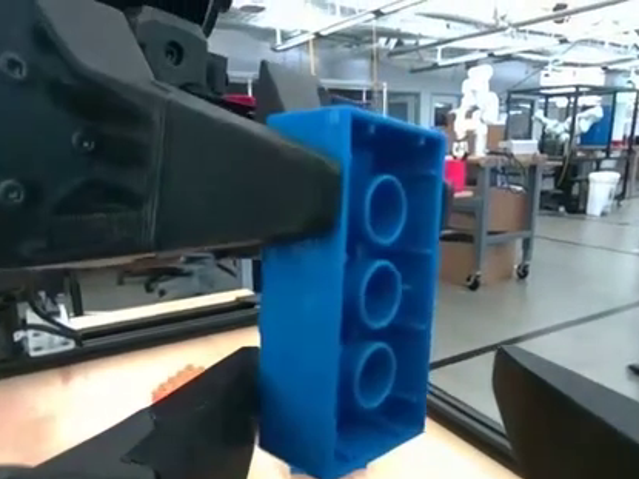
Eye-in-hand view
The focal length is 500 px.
The lateral and vertical move bringing the gripper in line with the blue brick at pixel (351,285) is seven millimetres to the left and twenty-five millimetres up.
